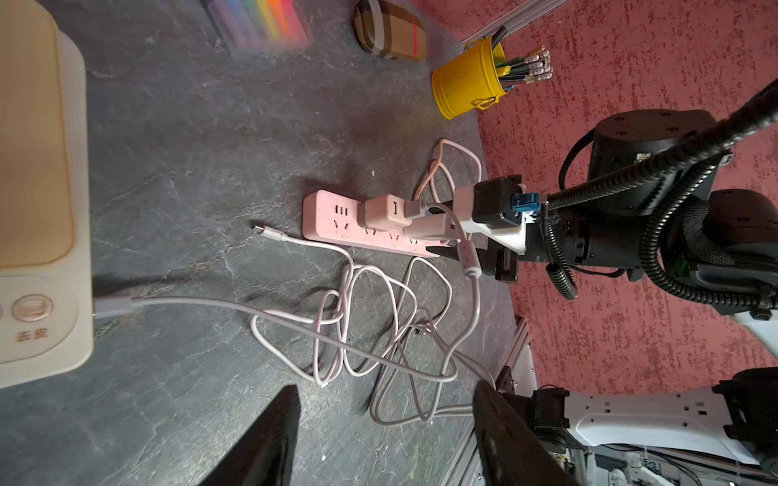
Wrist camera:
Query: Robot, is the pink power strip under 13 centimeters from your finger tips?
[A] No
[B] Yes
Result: A
